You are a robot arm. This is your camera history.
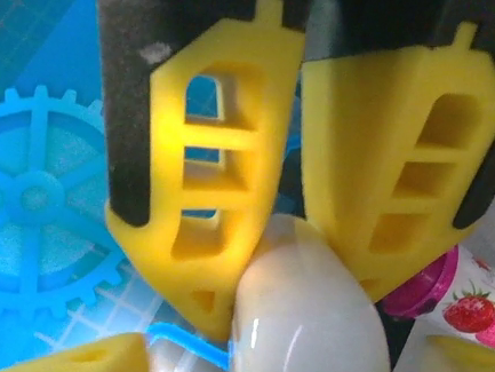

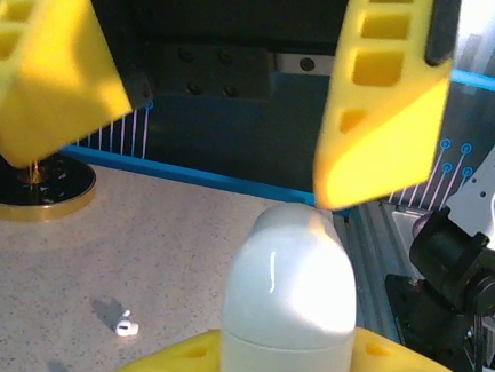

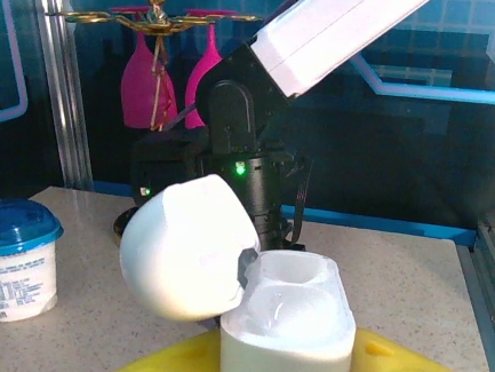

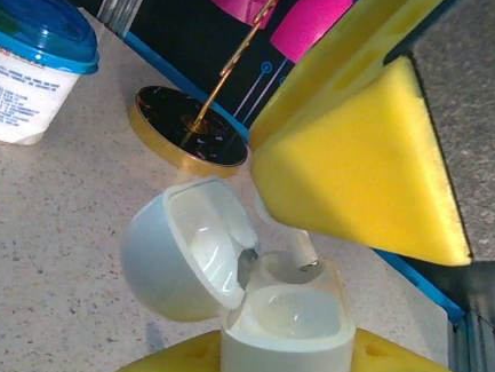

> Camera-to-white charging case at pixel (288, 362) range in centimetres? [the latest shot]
6.1cm.
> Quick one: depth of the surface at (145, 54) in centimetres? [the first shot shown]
5.6cm.
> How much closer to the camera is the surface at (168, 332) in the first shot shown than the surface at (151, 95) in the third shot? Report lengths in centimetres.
13.4cm.
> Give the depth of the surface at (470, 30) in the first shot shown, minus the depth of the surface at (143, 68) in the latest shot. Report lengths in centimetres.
-59.4cm.
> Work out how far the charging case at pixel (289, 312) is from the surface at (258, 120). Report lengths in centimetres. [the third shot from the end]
66.7cm.
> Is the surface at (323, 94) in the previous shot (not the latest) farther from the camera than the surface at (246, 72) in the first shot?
Yes.
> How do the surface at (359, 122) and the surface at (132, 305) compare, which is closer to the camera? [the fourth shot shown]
The surface at (359, 122).
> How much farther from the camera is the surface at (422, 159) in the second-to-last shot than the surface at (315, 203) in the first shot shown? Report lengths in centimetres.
58.9cm.
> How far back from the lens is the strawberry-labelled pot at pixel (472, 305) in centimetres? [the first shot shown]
33.9cm.
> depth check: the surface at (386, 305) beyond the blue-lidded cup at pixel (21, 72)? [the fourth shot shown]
Yes.
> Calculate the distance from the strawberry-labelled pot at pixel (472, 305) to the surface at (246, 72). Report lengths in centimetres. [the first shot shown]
34.8cm.
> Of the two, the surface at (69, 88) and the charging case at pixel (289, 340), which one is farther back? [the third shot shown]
The surface at (69, 88).
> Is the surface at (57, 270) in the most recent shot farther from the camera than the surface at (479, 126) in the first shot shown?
Yes.
